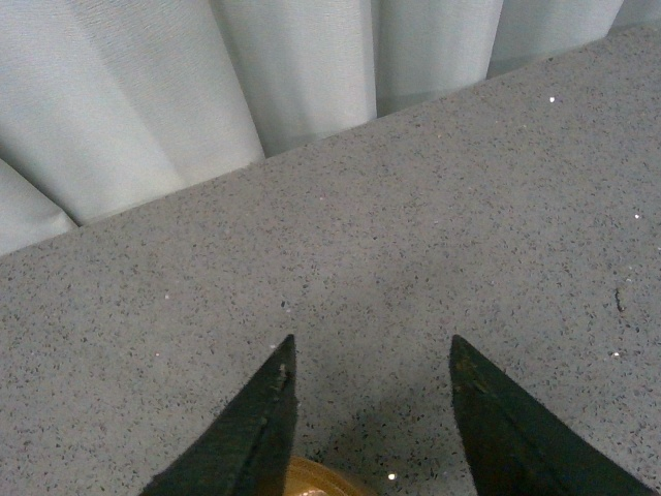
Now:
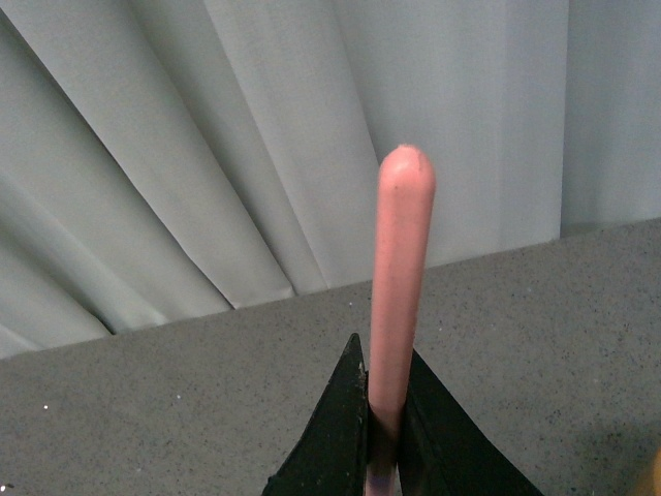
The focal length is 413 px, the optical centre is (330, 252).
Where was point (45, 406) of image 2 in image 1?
out of view
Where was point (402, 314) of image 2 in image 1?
moved
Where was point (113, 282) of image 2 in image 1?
out of view
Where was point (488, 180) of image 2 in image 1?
[104, 88]
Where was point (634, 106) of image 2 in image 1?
out of view
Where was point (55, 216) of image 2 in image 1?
out of view
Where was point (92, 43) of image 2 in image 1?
out of view
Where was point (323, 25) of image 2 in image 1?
out of view
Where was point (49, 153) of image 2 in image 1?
out of view
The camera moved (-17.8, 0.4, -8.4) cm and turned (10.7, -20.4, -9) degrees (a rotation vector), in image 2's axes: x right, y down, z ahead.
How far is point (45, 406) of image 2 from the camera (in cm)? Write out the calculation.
Match in image 1: out of view, so can't triangulate
Depth ≈ 50.3 cm
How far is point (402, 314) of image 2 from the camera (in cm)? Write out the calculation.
Match in image 1: it moved, so can't triangulate
Depth ≈ 6.8 cm
